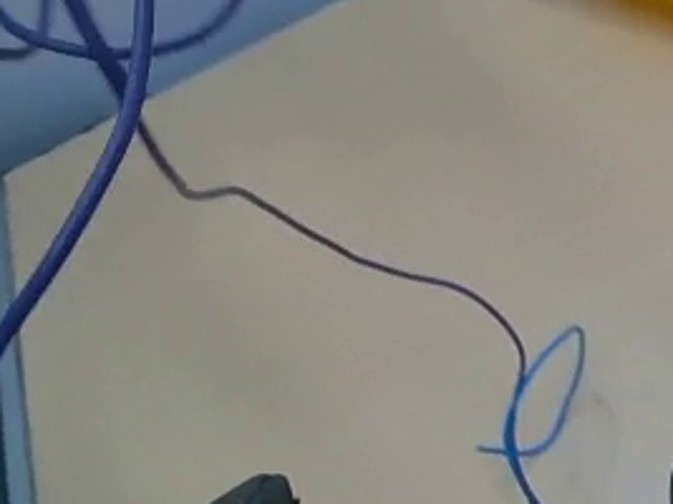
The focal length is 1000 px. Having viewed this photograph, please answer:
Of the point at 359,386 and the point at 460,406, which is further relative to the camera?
the point at 359,386

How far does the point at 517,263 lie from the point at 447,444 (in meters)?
0.090

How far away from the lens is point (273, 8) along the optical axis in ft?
2.226

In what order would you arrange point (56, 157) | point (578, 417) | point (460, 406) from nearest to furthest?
point (578, 417)
point (460, 406)
point (56, 157)

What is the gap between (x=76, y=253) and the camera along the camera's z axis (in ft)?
1.816

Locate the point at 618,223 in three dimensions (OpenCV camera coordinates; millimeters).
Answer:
(119, -13, 412)

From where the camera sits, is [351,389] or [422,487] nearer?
[422,487]

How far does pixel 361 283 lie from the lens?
449mm

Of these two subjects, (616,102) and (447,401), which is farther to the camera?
(616,102)

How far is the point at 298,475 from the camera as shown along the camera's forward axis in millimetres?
391

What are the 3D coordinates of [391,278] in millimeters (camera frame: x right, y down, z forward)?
(25, 12, 444)

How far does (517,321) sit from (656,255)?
62mm

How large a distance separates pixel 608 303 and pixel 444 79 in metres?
0.187

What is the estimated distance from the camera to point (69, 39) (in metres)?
0.667

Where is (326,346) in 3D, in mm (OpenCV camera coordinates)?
(-4, 41, 432)

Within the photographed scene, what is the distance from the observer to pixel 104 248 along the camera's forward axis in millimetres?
547

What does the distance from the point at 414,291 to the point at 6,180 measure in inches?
12.15

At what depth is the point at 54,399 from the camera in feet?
1.580

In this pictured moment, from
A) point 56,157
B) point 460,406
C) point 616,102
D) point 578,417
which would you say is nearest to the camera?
point 578,417

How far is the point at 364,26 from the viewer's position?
59.6 centimetres

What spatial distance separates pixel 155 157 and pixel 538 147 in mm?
227

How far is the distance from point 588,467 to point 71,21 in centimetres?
45.6

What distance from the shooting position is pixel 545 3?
0.540m
